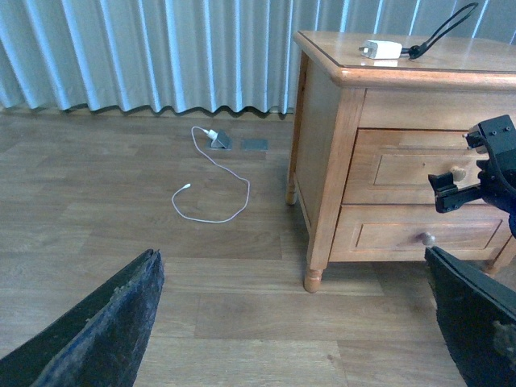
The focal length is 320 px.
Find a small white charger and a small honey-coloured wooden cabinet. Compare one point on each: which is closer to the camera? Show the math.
Small white charger: pixel (382, 49), depth ≈ 49.7 cm
Small honey-coloured wooden cabinet: pixel (318, 145), depth ≈ 62.7 cm
Comparison: 49.7 < 62.7
Closer to the camera: small white charger
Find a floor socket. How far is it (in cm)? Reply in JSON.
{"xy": [219, 142], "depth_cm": 144.7}
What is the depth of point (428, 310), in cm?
71.9
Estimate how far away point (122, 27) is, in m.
1.492
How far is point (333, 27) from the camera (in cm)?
153.6
